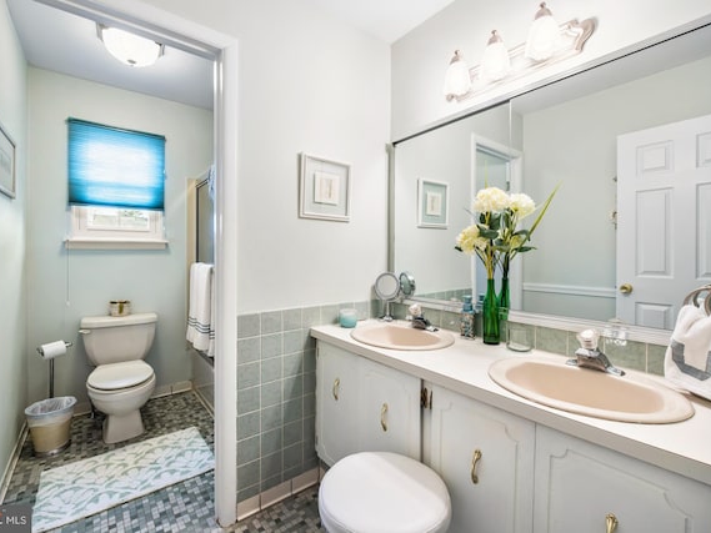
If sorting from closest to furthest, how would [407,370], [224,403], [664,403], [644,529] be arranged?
1. [644,529]
2. [664,403]
3. [407,370]
4. [224,403]

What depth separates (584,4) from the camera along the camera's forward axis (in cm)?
128

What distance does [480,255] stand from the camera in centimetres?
150

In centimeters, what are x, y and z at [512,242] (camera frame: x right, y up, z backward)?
(66, 10, -140)

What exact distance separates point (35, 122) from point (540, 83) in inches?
121

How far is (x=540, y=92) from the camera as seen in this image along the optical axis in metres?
1.40

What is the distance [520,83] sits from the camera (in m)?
1.47

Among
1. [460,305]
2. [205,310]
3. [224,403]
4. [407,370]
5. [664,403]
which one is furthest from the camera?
[205,310]

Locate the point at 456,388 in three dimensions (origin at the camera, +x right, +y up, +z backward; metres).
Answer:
(0.32, -0.38, -1.04)

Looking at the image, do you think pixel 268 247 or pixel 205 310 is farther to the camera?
pixel 205 310

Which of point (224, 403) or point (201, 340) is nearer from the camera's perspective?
point (224, 403)

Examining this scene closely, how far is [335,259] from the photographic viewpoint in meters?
1.81

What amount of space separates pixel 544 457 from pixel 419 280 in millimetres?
1147

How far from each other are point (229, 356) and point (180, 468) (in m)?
0.95

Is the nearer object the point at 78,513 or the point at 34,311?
the point at 78,513

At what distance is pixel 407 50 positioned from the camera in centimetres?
195

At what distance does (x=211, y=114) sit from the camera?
9.57 ft

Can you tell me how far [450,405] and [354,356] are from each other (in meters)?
0.49

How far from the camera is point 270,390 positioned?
1581 millimetres

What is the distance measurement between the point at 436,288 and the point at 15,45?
2780mm

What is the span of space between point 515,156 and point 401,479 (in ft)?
4.51

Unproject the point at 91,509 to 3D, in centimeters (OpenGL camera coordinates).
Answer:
(-125, -115, -151)

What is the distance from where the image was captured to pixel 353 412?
1.47 m
